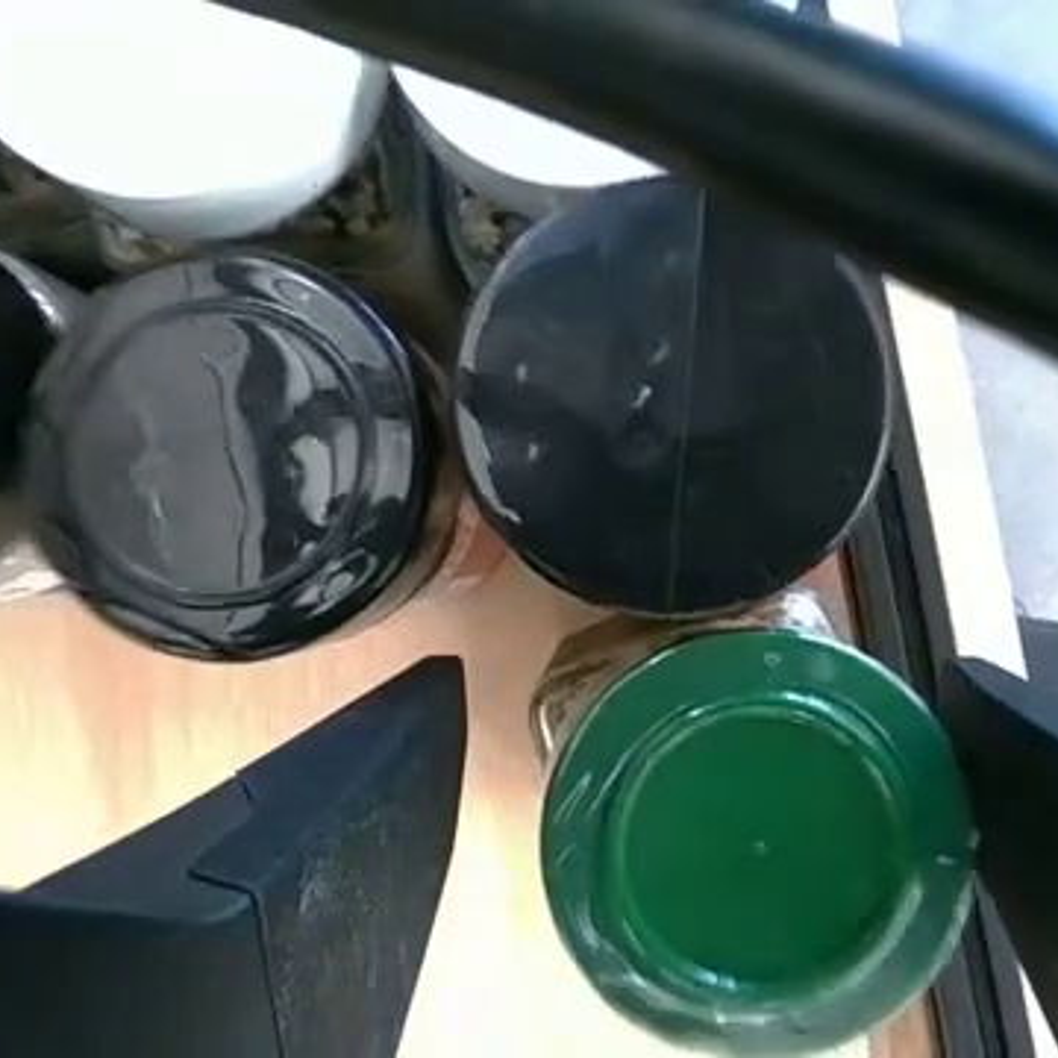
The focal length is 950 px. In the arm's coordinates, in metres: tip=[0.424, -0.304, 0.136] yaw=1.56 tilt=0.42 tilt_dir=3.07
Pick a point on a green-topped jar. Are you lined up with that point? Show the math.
Green-topped jar: pixel (753, 839)
Going straight down, the gripper lands at: (703, 691)
Offset right in the picture ≈ 0.003 m
Offset up in the picture ≈ -0.012 m
Picture right, in the arm's axes = (cos(yaw), sin(yaw)) = (cos(1.56), sin(1.56)) = (0.011, 1.000)
Picture up, in the arm's axes = (-sin(yaw), cos(yaw)) = (-1.000, 0.011)
Move = offset right × picture right + offset up × picture up = 0.003 × (0.011, 1.000) + (-0.012) × (-1.000, 0.011) = (0.012, 0.003) m
New position = tip + move = (0.424, -0.304) + (0.012, 0.003) = (0.436, -0.301) m
Distance to move = √(0.012² + 0.003²) = 0.012 m
Lined up (within 0.02 m)? 0.012 < 0.02, so yes
